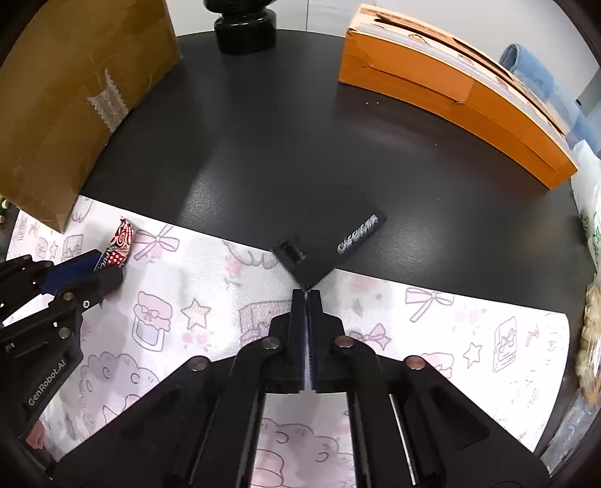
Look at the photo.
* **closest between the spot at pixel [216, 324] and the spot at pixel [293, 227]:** spot at pixel [216, 324]
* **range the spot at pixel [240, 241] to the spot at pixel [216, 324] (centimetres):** 5
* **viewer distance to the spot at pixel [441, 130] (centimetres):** 18
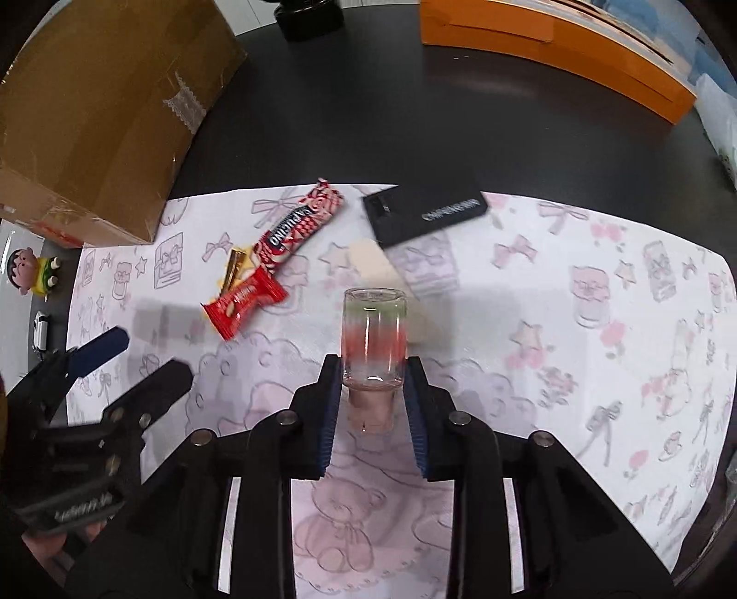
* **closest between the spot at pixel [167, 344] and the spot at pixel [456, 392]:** spot at pixel [456, 392]
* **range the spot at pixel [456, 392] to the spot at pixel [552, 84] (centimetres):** 28
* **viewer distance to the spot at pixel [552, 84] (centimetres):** 17
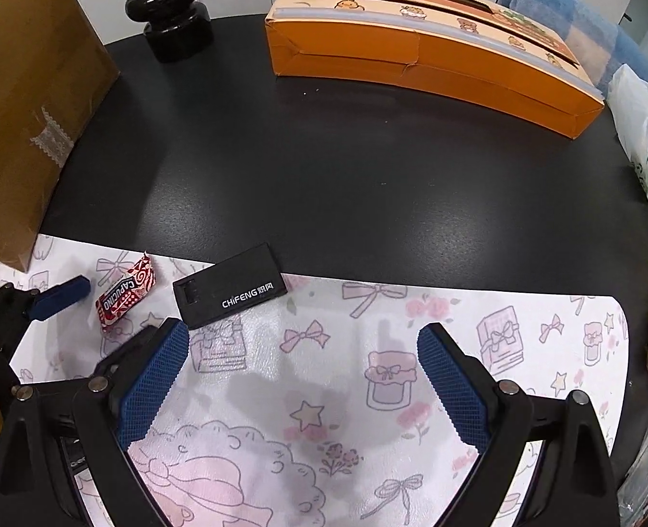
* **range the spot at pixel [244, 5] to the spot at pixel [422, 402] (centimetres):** 46
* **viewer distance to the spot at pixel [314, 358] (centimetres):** 17
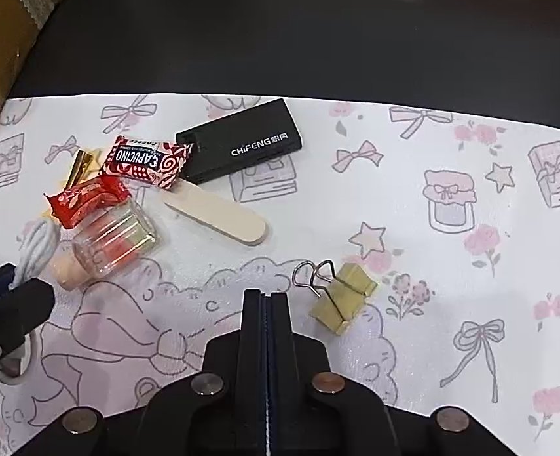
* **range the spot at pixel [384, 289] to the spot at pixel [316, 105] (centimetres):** 12
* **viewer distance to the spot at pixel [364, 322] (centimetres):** 20
